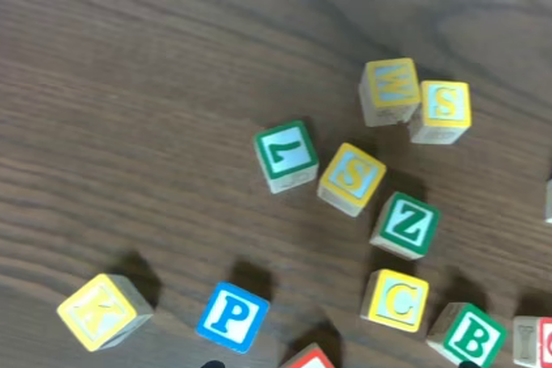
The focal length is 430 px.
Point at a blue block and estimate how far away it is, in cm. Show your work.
Position in the image: (236, 308)
Endpoints: (220, 343), (246, 290)
Size in the image = √((246 - 220)² + (343 - 290)²) = 59 px
Real size ≈ 3.1 cm
Distance from the camera = focal length × real size / size in the image = 430 × 3.1 / 59 = 22.6 cm
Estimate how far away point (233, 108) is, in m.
0.280
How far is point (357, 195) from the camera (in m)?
0.248
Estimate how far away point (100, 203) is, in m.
0.262
